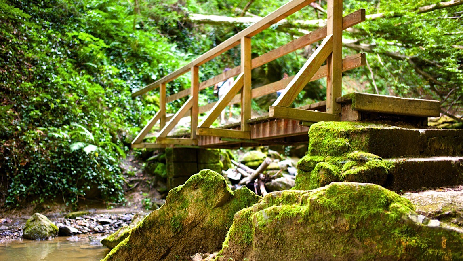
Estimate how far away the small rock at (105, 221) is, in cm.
780.5
